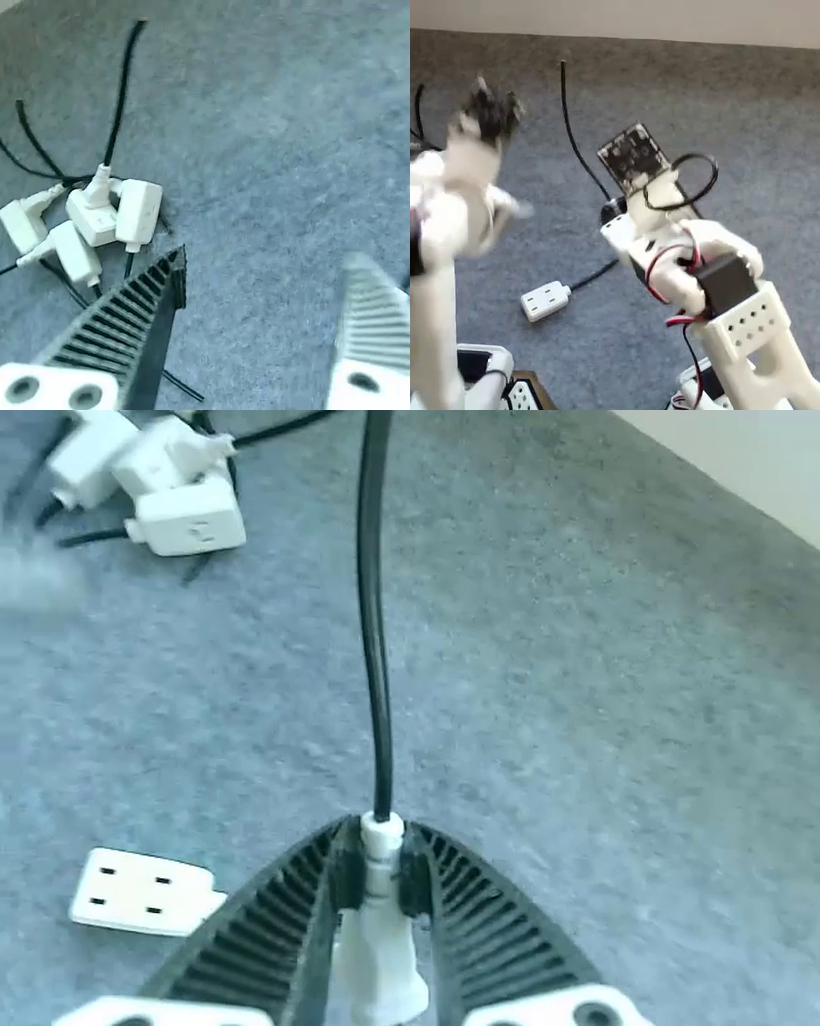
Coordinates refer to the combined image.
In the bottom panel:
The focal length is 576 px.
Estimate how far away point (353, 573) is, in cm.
32.6
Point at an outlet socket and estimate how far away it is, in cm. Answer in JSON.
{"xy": [138, 892], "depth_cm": 23.4}
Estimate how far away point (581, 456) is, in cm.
38.6
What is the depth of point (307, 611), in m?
0.31
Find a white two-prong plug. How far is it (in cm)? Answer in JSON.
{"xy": [374, 950], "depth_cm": 12.4}
